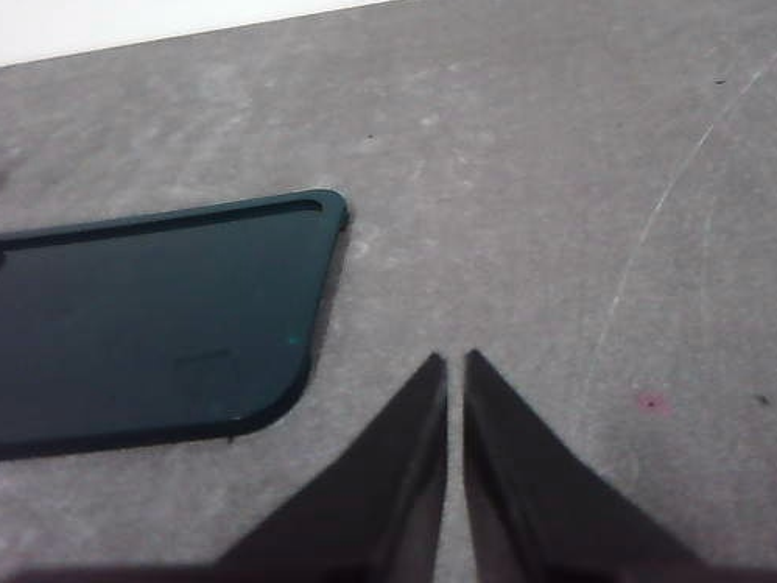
Please say if the dark tray at pixel (x=128, y=318) is on the left or right of the tool.

left

How far in the gripper's pointing direction does the dark tray at pixel (x=128, y=318) lie beyond the fingertips? I need it in inches. Roughly is fine. Leave out the unit.

8

